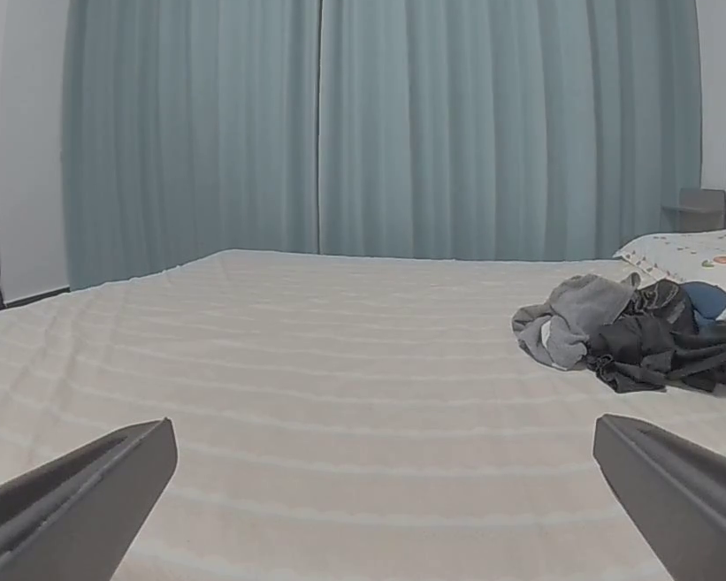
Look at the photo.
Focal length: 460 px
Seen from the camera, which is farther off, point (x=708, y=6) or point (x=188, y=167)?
point (x=188, y=167)
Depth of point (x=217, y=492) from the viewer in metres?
0.43
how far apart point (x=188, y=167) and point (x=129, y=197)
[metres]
0.42
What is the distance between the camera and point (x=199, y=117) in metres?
2.04
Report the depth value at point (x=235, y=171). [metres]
2.06
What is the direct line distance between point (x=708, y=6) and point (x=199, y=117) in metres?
2.35
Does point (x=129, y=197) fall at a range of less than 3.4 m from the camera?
yes
